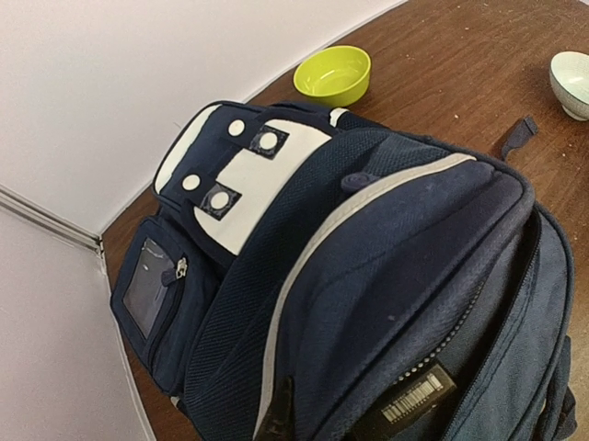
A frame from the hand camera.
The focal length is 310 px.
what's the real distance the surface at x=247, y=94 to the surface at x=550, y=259 0.545 metres
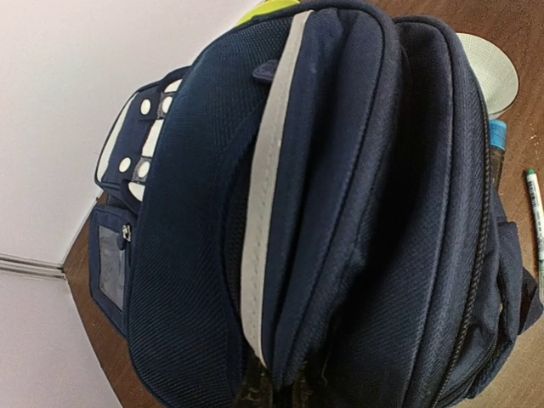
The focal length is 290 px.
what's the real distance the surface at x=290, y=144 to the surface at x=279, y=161 0.006 metres
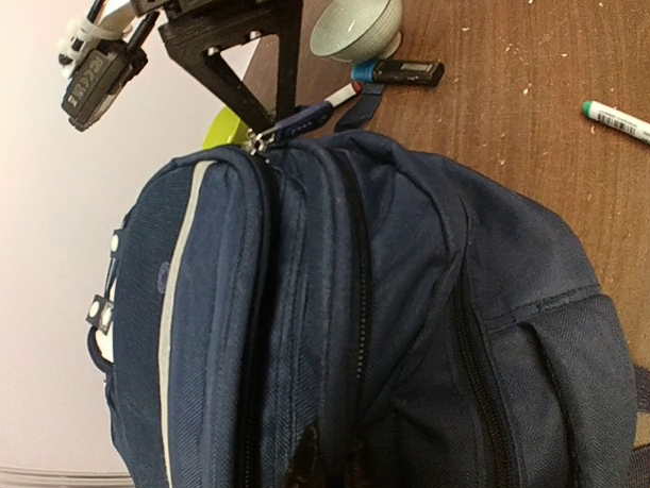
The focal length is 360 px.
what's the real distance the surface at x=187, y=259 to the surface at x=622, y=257 0.219 metres
